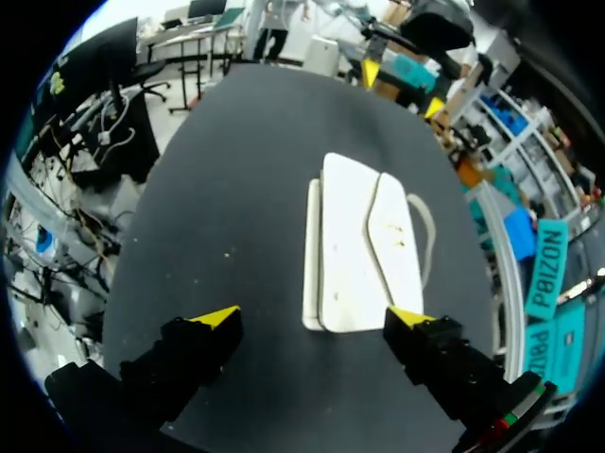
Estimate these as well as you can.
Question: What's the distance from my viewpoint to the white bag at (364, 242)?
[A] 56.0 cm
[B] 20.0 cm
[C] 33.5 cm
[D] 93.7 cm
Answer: B

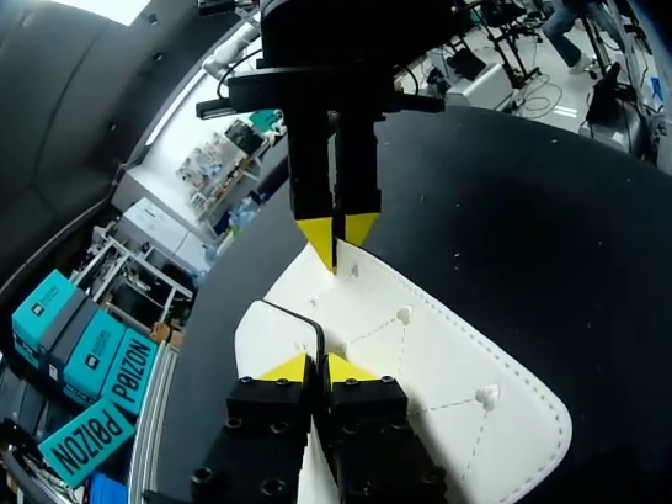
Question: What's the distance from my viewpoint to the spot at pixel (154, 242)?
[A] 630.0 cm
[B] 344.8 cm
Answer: B

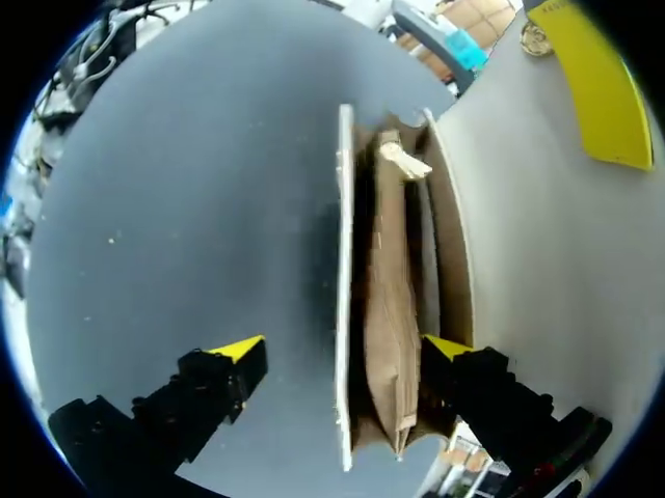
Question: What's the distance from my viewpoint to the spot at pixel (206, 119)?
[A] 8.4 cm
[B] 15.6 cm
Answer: B

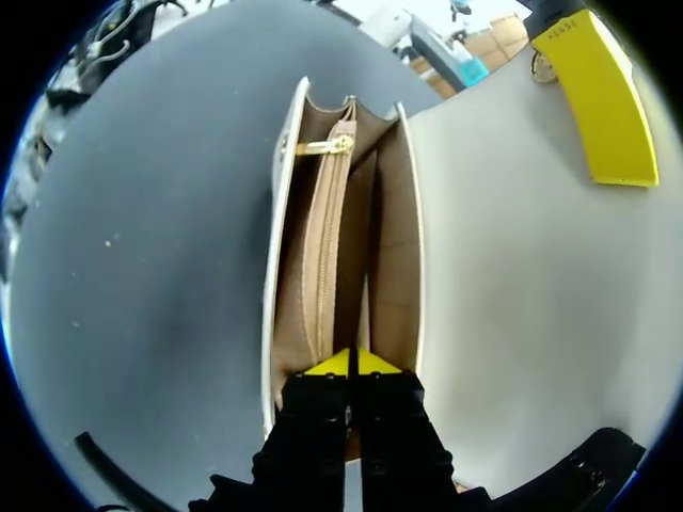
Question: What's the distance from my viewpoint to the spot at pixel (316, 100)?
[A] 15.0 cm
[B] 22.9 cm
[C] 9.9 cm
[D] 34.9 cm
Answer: B

